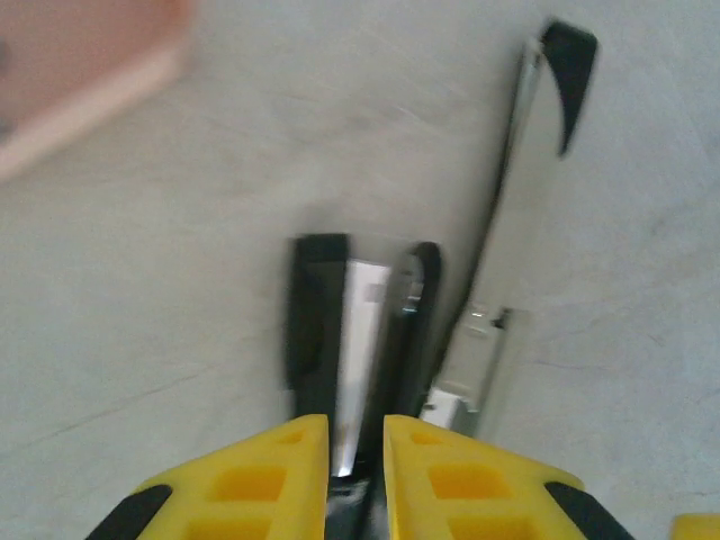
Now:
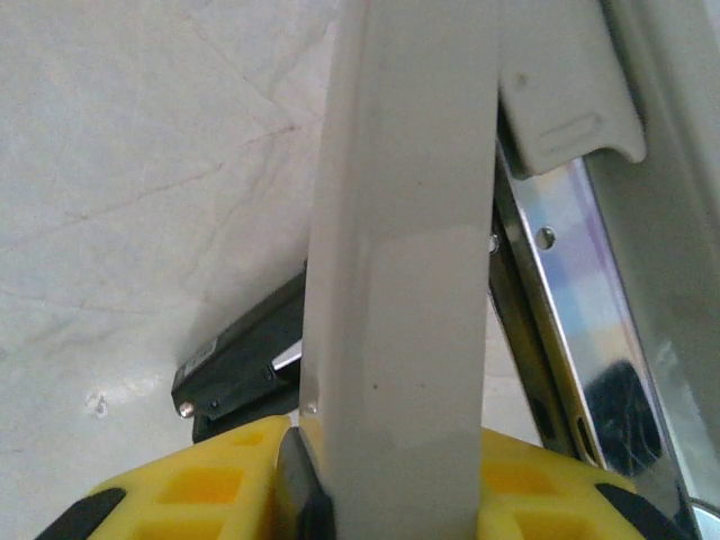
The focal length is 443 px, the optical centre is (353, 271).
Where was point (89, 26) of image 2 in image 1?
[96, 247]
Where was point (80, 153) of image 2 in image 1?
[75, 362]
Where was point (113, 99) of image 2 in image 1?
[111, 310]
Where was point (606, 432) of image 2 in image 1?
moved
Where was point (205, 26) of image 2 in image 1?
[204, 238]
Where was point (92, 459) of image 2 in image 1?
out of view
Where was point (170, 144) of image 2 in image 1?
[165, 347]
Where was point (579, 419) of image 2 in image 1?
moved
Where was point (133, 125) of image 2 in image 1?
[129, 332]
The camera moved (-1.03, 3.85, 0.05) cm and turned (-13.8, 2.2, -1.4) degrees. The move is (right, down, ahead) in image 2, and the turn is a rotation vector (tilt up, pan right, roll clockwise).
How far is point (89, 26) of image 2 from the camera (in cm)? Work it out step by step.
In image 1: (96, 247)
Lens distortion: small
Without the rotation = (96, 247) rotated by (13.8, -2.2, 1.4) degrees = (62, 127)
Disparity in y = 127 - 26 = 101 px
Pixels from centre = 127 - 271 = -144 px
Depth = (focal length · move down - pixels from centre · move ahead) / disparity = (443 · 3.85 - (-144) · 0.05) / 101 = (1705.55 - (-7.2)) / 101 = 1712.75 / 101 = 17.0 cm
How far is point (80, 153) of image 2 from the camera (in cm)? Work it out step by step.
In image 1: (75, 362)
Lens distortion: small
Without the rotation = (75, 362) rotated by (13.8, -2.2, 1.4) degrees = (55, 248)
Disparity in y = 248 - 153 = 95 px
Pixels from centre = 248 - 271 = -23 px
Depth = (focal length · move down - pixels from centre · move ahead) / disparity = (443 · 3.85 - (-23) · 0.05) / 95 = (1705.55 - (-1.15)) / 95 = 1706.7 / 95 = 18.0 cm
